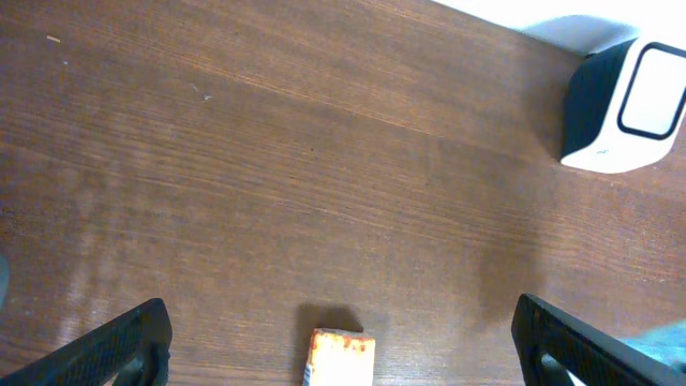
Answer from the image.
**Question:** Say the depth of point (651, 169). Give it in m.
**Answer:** I'd estimate 0.428 meters.

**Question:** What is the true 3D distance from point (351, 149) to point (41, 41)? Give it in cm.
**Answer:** Looks like 27.5 centimeters.

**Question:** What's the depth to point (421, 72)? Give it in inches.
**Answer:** The camera is 14.4 inches from point (421, 72).

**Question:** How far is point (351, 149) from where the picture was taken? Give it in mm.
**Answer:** 338 millimeters, roughly.

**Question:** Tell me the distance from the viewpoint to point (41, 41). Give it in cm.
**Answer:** It's roughly 28.4 centimeters from the lens.

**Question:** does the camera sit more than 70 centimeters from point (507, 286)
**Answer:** no

